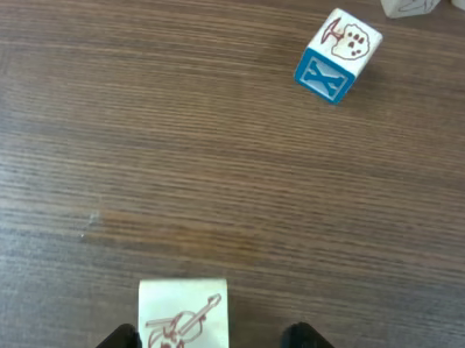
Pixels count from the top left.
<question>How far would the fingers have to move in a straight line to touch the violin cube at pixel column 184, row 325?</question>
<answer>Looks like 3.2 centimetres.</answer>
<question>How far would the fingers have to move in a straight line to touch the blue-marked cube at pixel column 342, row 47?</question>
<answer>Looks like 16.3 centimetres.</answer>
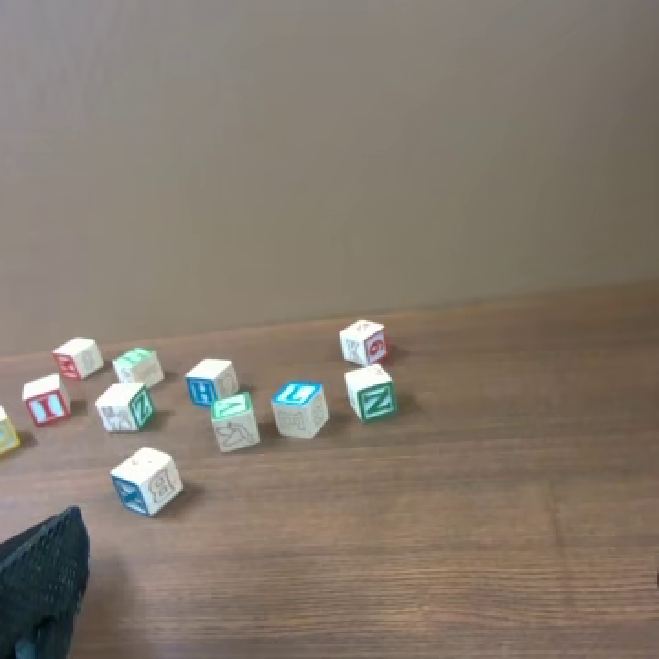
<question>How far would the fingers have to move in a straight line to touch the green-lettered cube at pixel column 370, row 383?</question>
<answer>Looks like 35.6 centimetres.</answer>
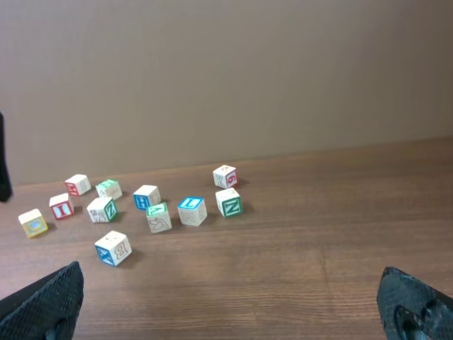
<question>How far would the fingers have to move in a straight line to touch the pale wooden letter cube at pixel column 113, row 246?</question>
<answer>Looks like 33.1 centimetres.</answer>
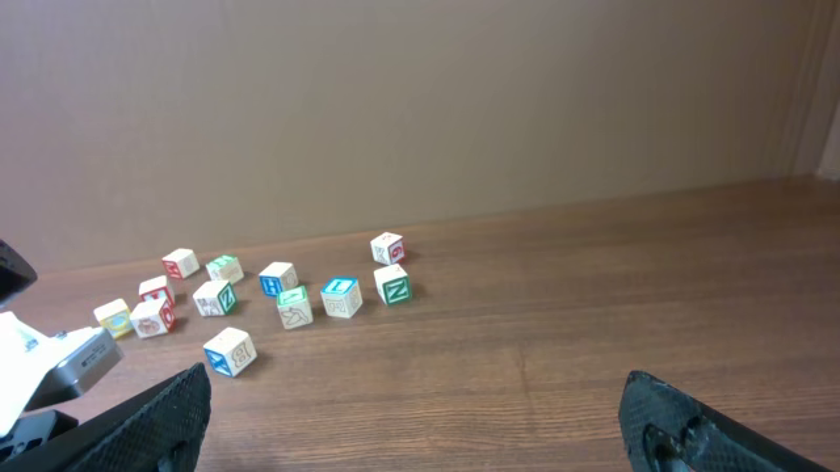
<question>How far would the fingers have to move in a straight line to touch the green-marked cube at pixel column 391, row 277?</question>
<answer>Looks like 35.7 centimetres.</answer>
